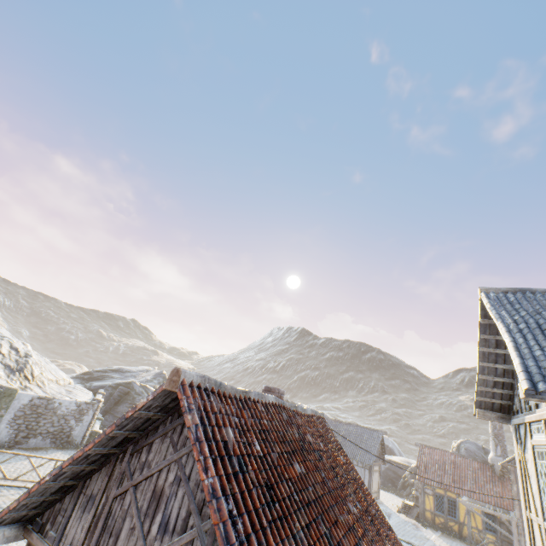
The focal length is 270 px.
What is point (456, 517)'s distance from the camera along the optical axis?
22156 millimetres

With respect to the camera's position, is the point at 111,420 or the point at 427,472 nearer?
the point at 427,472

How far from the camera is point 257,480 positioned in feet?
13.1

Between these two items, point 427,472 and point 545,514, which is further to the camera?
point 427,472

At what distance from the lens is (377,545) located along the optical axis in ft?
20.0

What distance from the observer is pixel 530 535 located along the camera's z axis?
243 inches

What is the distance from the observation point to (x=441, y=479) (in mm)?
23828

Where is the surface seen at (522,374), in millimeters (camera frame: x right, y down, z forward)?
(4224, 1711, 4621)

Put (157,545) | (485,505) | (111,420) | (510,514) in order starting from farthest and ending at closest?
(111,420) > (485,505) > (510,514) > (157,545)

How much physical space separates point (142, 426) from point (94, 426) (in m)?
24.8

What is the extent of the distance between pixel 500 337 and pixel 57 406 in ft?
82.0

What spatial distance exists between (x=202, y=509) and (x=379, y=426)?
87220 millimetres

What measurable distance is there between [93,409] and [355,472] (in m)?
20.7

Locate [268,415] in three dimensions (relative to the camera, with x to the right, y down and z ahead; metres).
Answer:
(-0.10, 3.08, 5.88)

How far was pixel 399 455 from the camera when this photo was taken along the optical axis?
46.2m

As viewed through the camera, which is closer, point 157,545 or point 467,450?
point 157,545

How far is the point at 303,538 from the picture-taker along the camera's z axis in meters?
3.93

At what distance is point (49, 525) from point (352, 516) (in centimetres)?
585

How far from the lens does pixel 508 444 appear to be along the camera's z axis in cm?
6975

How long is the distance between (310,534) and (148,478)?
2658mm

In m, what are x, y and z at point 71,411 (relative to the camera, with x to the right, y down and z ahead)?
(-14.40, 9.89, 19.48)

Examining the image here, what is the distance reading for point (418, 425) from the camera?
79.2 meters

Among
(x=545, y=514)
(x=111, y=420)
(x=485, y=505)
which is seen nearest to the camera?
(x=545, y=514)
